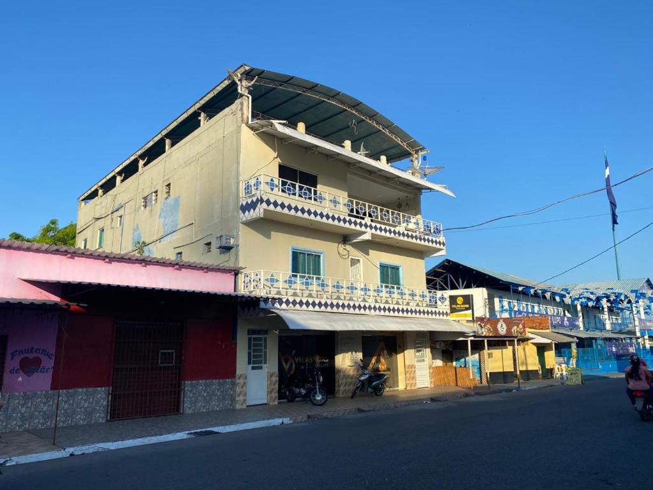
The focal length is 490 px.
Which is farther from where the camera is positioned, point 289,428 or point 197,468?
point 289,428

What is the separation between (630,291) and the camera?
45.8 metres

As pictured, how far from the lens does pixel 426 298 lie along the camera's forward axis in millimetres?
22625

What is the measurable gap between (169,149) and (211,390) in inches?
457

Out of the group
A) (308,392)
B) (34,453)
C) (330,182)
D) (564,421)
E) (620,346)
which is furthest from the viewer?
(620,346)

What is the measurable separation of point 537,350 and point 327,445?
84.3 ft

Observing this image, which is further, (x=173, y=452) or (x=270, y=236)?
(x=270, y=236)

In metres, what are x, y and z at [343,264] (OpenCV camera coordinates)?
(0.70, 0.80, 20.25)

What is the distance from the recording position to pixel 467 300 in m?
29.6

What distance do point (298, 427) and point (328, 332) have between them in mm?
7380

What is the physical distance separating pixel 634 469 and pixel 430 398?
12069 millimetres

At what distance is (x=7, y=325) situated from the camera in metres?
11.8

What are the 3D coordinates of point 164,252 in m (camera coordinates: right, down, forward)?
(-6.85, 0.34, 20.72)

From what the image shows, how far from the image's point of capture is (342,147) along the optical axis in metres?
20.6

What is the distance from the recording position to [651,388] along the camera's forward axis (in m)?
11.2

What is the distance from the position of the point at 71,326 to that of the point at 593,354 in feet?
120

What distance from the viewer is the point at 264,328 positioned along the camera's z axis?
17.0 meters

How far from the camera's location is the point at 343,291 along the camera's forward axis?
62.1ft

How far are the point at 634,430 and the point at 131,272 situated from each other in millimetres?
13263

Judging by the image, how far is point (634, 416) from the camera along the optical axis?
12094mm

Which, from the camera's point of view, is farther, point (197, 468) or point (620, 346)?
point (620, 346)

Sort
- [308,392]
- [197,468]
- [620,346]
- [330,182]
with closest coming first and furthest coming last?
[197,468]
[308,392]
[330,182]
[620,346]

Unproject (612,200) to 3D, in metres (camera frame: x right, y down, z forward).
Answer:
(10.66, -1.65, 18.30)
